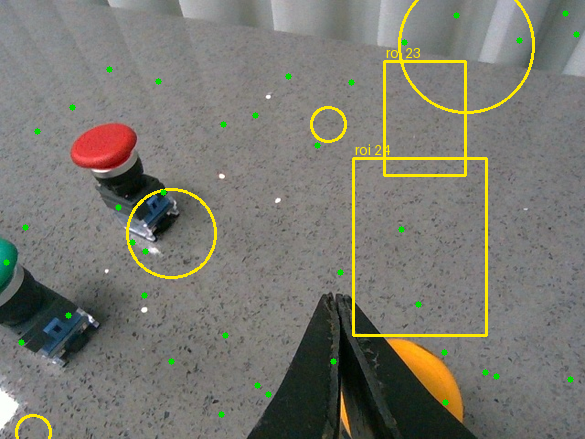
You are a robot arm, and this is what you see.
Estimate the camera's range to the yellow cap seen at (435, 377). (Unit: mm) Close to 118 millimetres.
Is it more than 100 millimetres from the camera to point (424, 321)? yes
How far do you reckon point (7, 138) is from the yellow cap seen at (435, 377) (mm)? ~436 millimetres
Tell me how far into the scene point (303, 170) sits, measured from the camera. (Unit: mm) I'd estimate 298 millimetres.
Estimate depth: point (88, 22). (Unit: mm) Approximately 533 millimetres.
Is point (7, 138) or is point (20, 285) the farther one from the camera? Farther: point (7, 138)
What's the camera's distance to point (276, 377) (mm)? Maybe 197 millimetres.
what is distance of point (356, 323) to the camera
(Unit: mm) Maybe 83 millimetres.
